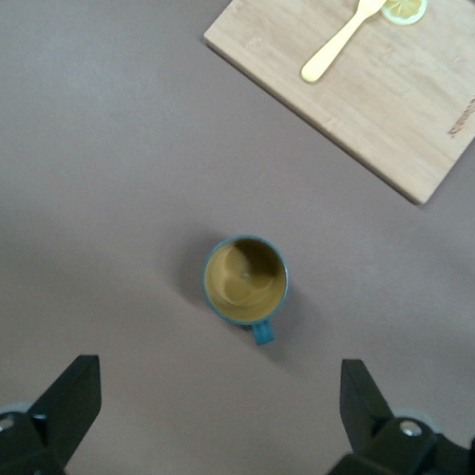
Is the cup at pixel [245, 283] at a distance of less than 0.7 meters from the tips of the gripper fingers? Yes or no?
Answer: yes
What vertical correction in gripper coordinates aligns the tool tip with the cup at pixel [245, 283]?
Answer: down by 0.032 meters
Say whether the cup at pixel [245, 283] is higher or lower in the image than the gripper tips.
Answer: higher
